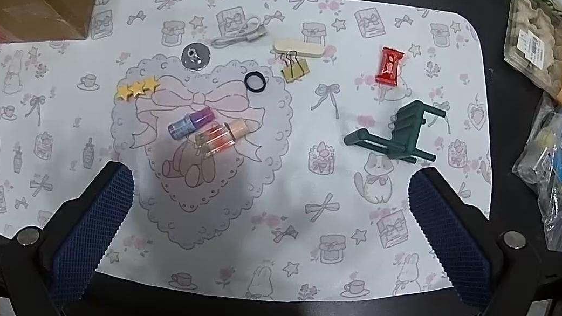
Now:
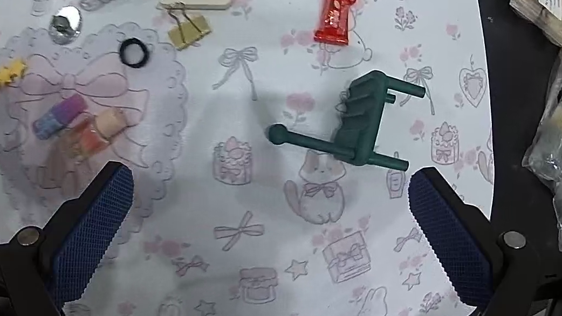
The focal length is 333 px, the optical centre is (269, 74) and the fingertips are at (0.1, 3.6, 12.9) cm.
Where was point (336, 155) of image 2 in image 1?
[388, 155]
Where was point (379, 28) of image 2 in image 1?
[416, 75]
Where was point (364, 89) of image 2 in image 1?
[409, 111]
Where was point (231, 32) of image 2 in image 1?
[323, 73]
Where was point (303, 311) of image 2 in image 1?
[361, 270]
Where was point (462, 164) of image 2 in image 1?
[469, 168]
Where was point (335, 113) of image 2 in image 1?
[387, 129]
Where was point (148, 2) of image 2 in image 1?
[264, 47]
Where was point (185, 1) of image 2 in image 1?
[297, 50]
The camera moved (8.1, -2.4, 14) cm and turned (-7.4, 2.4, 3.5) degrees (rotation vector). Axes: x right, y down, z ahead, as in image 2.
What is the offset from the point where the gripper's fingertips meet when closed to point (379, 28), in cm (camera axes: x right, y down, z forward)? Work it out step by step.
Match in image 1: (416, 75)
Lens distortion: too large to triangulate
Depth ≈ 29.0 cm
Right of the camera ≈ 10.1 cm
Down from the camera ≈ -4.2 cm
Offset = (right, down, depth) - fingertips = (10.1, -4.2, 29.0) - (0.1, 3.6, 12.9) = (10.0, -7.8, 16.1) cm
Between the fingers? no
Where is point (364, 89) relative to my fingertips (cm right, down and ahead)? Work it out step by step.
Match in image 1: (409, 111)
Lens distortion: too large to triangulate
Depth ≈ 23.6 cm
Right of the camera ≈ 7.0 cm
Down from the camera ≈ 1.1 cm
Offset = (right, down, depth) - fingertips = (7.0, 1.1, 23.6) - (0.1, 3.6, 12.9) = (6.9, -2.5, 10.7) cm
Between the fingers? no
